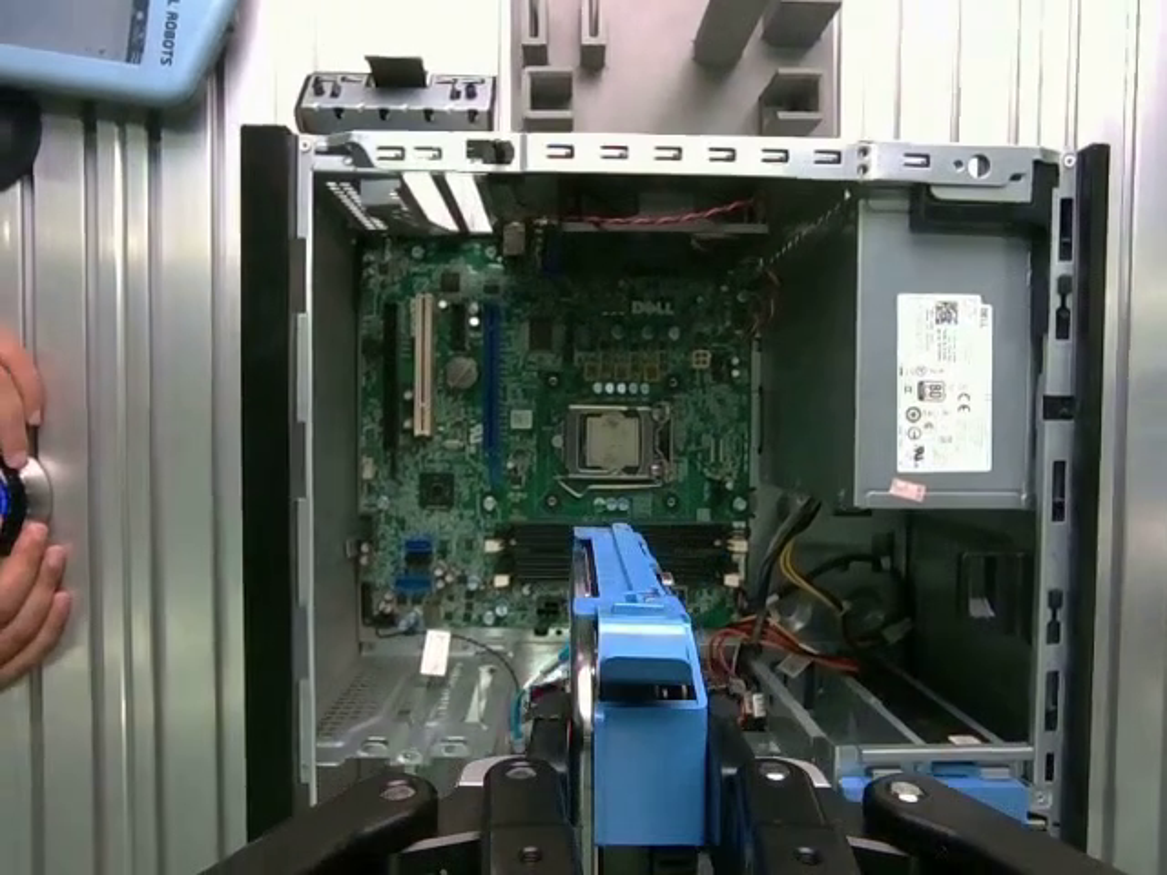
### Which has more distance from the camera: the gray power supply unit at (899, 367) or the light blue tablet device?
light blue tablet device

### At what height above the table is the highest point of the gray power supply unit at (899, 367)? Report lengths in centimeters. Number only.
15.8

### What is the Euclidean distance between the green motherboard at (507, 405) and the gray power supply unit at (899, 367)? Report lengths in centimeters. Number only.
22.7

